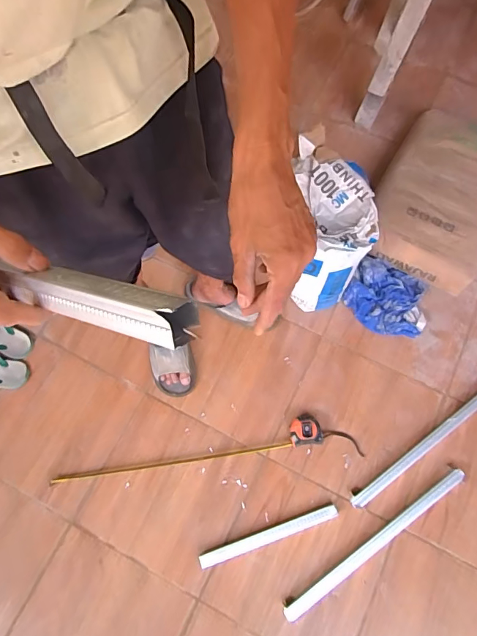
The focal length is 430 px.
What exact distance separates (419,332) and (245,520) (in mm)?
760

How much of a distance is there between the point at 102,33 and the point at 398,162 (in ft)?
4.153

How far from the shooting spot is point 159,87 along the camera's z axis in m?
0.465

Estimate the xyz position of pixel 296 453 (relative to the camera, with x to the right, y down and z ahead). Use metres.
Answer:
(0.166, 0.386, 1.220)

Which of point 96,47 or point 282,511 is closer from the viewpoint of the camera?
point 96,47

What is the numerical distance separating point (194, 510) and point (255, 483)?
18.4 centimetres

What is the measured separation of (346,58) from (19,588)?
6.971ft

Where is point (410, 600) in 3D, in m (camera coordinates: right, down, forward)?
(0.440, 0.725, 1.099)

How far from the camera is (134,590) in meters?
1.109

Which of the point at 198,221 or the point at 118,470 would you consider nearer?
the point at 198,221

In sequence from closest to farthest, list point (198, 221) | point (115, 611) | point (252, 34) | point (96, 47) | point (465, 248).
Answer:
point (252, 34)
point (96, 47)
point (198, 221)
point (115, 611)
point (465, 248)

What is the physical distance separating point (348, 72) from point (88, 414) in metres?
1.618

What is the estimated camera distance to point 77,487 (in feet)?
3.946

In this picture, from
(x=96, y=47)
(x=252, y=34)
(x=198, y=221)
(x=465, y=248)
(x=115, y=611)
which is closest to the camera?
(x=252, y=34)

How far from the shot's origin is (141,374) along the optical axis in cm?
129.6

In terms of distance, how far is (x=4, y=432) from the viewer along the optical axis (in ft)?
4.031

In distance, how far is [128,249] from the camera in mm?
680

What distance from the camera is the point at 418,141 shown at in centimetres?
147.9

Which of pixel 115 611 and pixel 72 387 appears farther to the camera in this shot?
pixel 72 387

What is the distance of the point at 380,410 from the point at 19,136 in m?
1.142

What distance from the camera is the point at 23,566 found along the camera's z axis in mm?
1128

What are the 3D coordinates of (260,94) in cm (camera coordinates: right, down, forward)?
(1.8, -18.3, 35.2)

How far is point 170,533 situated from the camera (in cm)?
115.8
